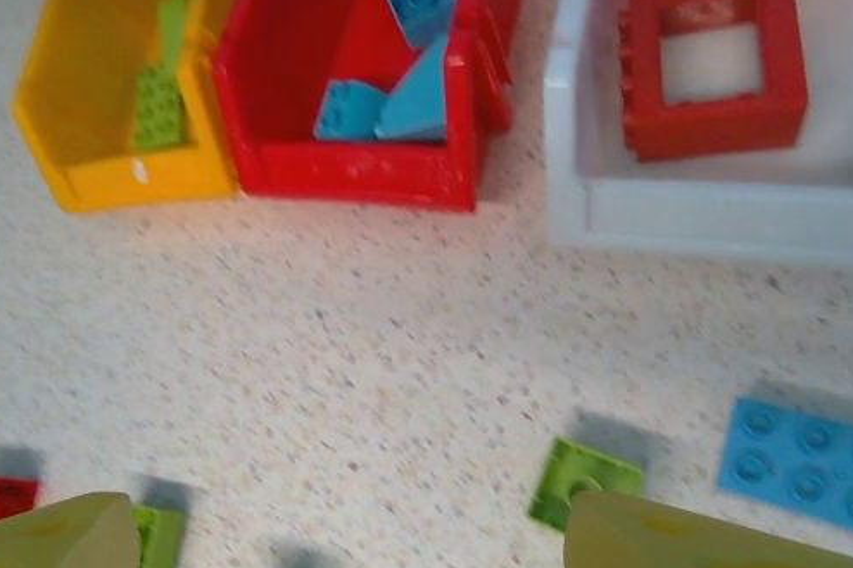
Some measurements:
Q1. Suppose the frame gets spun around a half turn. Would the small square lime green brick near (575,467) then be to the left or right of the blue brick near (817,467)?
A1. right

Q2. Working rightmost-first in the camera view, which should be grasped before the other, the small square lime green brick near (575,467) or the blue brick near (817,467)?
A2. the blue brick

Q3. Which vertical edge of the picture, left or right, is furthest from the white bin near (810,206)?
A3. left

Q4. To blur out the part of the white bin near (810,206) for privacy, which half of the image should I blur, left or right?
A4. right

